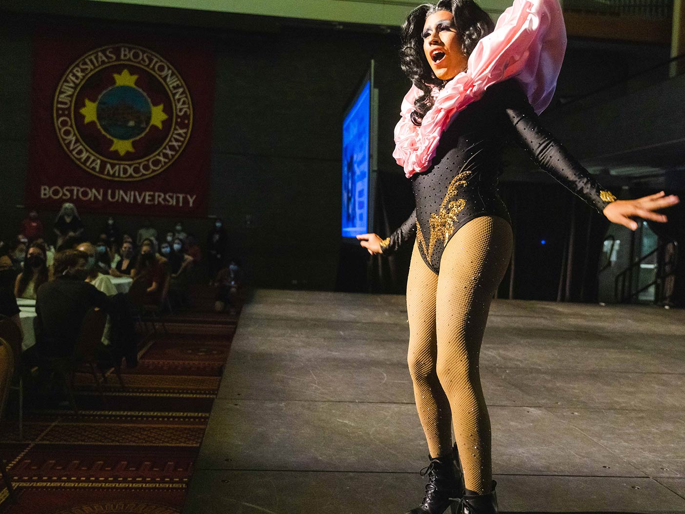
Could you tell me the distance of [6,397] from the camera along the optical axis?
2827mm

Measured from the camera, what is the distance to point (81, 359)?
434cm

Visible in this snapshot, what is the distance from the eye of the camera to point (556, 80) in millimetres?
1661

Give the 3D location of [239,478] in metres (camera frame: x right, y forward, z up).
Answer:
(-0.27, 1.89, -0.57)

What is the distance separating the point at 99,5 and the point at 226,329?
635cm

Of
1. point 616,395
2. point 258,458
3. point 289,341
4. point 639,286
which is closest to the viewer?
point 258,458

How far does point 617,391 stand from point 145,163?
10347 millimetres

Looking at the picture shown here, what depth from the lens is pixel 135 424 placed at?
4066 mm

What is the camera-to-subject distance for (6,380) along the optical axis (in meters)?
2.80

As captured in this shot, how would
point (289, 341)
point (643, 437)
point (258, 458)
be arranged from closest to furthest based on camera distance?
1. point (258, 458)
2. point (643, 437)
3. point (289, 341)

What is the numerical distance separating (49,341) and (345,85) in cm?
954

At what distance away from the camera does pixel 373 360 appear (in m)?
4.10

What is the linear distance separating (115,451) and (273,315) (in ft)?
8.86

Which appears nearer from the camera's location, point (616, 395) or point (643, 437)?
point (643, 437)

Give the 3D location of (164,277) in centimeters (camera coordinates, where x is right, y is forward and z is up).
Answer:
(-186, 759, -22)

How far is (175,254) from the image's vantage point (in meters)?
10.00

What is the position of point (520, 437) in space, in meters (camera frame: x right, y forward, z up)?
(0.61, 2.48, -0.62)

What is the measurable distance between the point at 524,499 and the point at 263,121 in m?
11.6

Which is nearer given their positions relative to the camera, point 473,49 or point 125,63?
point 473,49

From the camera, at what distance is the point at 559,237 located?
10.9 metres

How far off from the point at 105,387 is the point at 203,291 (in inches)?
275

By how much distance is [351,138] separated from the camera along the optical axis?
8.86 m
